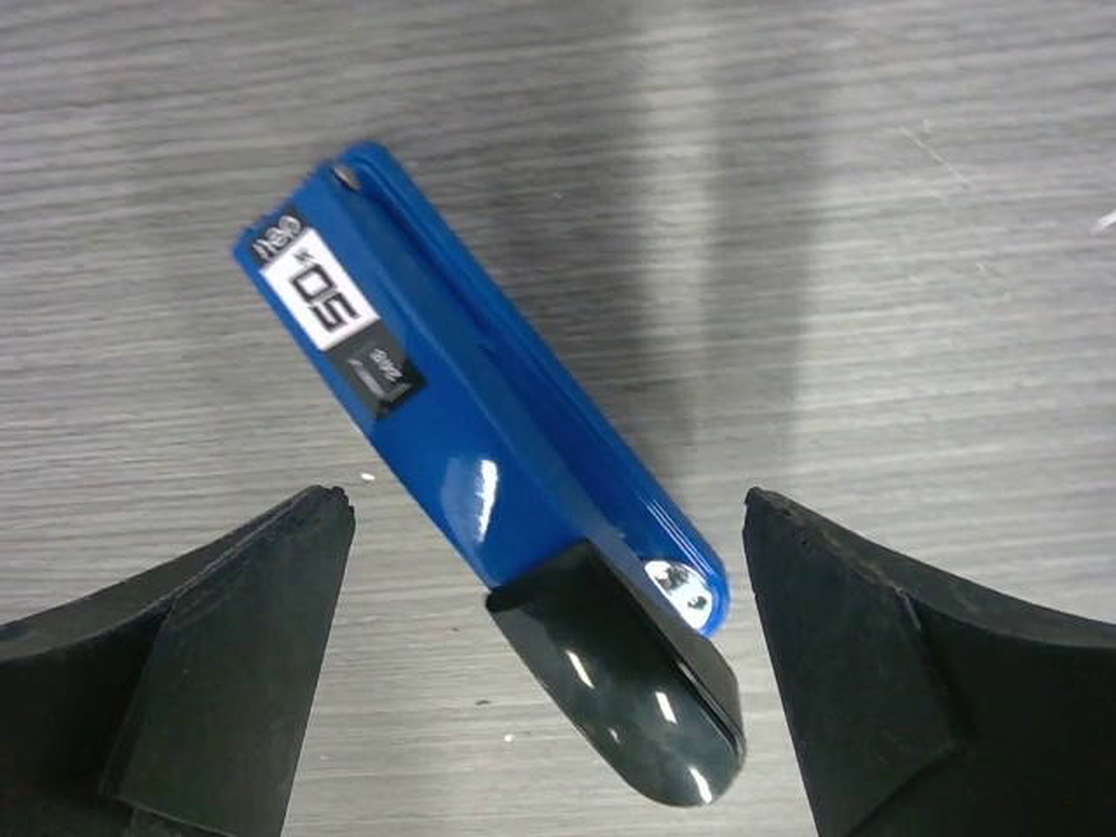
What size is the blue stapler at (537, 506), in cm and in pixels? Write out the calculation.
Physical size ~ 13.6 cm
Edge pixels: (287, 199), (743, 760)
Size in the image = sqrt((743 - 287)**2 + (760 - 199)**2) = 723 px
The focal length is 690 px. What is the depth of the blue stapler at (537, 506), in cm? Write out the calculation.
Depth = focal length * physical size / size in the image = 690 * 13.6 / 723 = 13.0 cm
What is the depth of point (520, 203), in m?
0.149
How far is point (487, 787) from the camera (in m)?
0.229
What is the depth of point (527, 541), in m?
0.128
